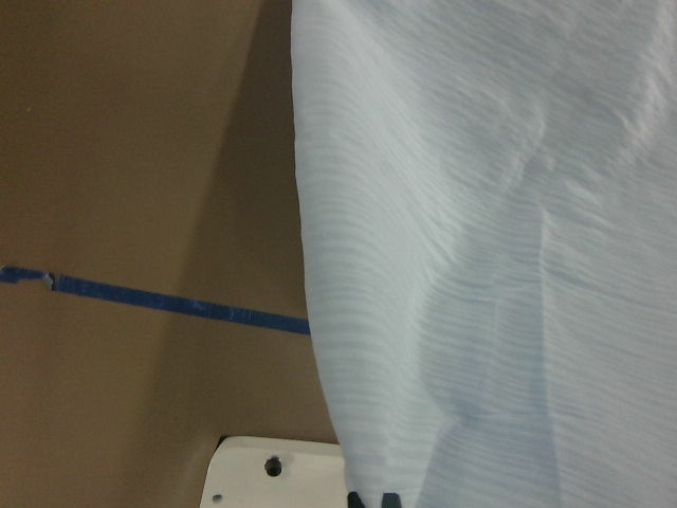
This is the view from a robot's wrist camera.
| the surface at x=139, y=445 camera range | 27.8 centimeters |
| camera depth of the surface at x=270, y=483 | 27.4 centimeters |
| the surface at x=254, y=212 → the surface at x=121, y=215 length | 7.1 centimeters |
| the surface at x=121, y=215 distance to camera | 26.7 centimeters |
